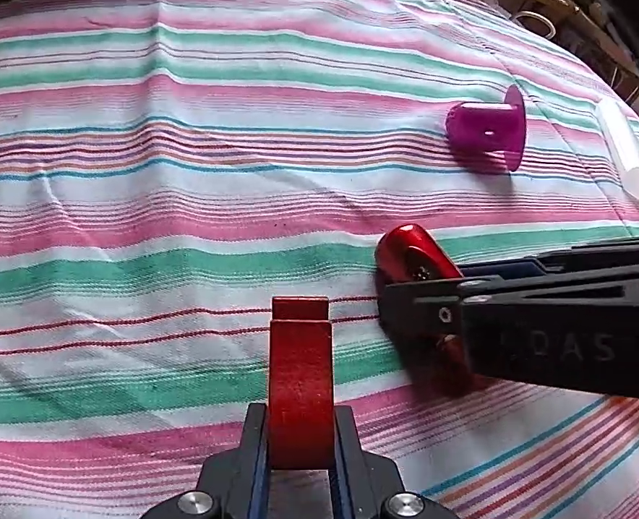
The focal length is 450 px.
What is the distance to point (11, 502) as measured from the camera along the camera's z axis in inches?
3.17

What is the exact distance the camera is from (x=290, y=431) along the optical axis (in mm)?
98

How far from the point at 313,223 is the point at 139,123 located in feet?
0.315

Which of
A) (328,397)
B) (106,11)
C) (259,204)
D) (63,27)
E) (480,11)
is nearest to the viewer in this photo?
(328,397)

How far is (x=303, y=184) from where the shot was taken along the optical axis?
0.199m

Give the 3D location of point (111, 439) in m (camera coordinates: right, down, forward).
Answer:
(-0.061, 0.052, 0.112)

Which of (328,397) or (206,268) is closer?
(328,397)

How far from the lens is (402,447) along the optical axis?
0.139 metres

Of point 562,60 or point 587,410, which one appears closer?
point 587,410

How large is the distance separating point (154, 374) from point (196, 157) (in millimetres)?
102

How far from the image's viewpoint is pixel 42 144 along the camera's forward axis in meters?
0.167

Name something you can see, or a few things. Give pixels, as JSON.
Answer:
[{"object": "clear tube", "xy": [625, 149]}]

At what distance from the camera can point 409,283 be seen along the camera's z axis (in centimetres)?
15.4

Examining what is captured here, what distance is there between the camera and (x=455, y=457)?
14.2 centimetres

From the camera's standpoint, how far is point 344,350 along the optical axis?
0.155 metres

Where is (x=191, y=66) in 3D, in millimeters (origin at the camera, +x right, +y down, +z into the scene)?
(-72, -113, 232)

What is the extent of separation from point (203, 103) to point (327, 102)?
0.240 ft

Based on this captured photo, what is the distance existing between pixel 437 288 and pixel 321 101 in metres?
0.151
